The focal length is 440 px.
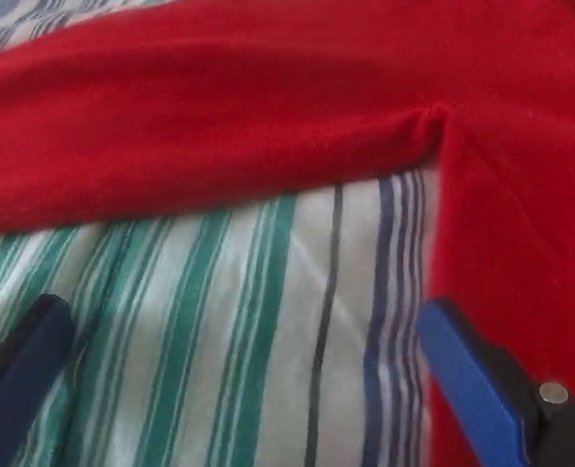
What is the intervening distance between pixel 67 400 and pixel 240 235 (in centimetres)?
6.9

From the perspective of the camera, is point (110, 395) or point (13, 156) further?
point (13, 156)

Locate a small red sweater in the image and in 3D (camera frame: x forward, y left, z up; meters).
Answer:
[520, 147], at (0.161, -0.096, 0.032)

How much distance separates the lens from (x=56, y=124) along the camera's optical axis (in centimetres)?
13.9

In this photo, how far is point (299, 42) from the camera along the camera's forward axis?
0.573 feet

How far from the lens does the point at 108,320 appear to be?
4.41 inches

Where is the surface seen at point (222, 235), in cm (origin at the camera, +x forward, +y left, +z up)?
(13.1, 1.9, -0.1)

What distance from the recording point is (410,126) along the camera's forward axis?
6.15 inches

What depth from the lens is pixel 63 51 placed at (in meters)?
0.150

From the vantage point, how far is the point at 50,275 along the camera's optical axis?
0.382 ft

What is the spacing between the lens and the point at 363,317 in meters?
0.123

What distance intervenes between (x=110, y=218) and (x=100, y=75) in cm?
6.0

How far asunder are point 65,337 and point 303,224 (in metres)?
0.077

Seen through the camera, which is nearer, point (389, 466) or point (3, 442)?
point (3, 442)

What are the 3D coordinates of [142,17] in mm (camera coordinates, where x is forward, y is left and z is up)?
(173, 64, 97)

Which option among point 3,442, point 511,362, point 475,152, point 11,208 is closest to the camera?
point 3,442

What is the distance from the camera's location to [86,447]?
0.093m
